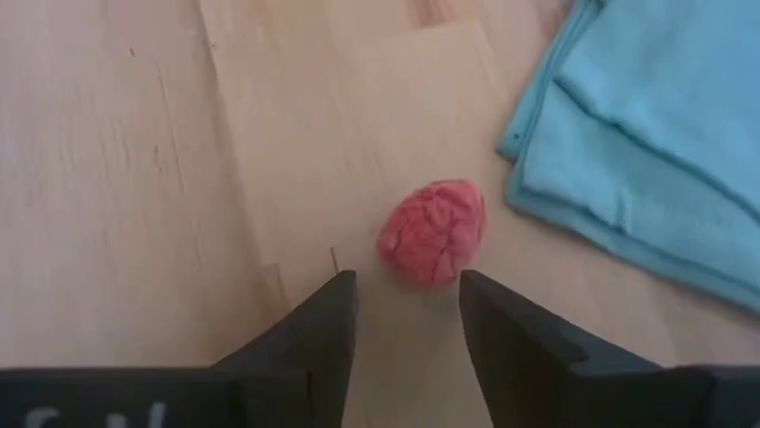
**Question:** Does the end effector need a leftward or rightward shift to align with the cloth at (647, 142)?
**Answer:** right

**Question:** Estimate the distance from the camera to the cloth. A rough figure will do.
**Answer:** 0.12 m

**Question:** in gripper-cam coordinates, is the cloth an up move or a down move?
**Answer:** up

